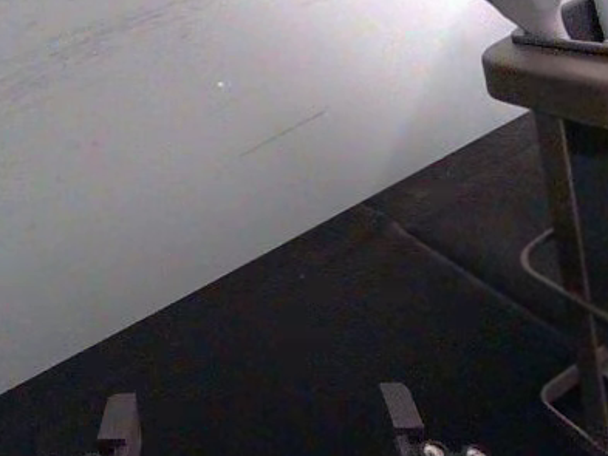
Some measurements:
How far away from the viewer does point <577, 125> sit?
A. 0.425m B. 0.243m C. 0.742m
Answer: B
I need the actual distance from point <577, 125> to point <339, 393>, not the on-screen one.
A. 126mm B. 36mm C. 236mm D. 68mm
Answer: C
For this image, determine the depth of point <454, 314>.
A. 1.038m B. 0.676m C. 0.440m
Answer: C
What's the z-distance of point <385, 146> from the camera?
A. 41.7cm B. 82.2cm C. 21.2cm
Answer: B
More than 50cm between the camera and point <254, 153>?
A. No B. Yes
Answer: B
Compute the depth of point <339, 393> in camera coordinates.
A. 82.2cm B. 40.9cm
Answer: B
